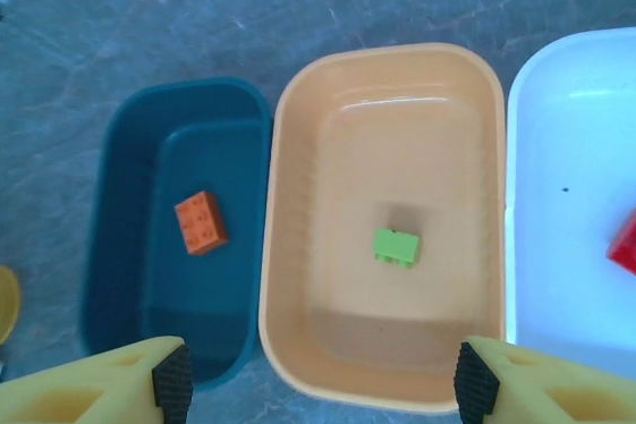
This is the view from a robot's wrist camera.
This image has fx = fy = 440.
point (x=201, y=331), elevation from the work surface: 0 cm
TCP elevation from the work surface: 26 cm
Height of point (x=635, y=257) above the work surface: 3 cm
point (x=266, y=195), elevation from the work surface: 6 cm
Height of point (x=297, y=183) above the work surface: 3 cm
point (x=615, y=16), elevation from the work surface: 0 cm
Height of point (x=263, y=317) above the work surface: 7 cm
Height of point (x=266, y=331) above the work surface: 7 cm
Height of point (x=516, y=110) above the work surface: 7 cm
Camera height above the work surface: 36 cm
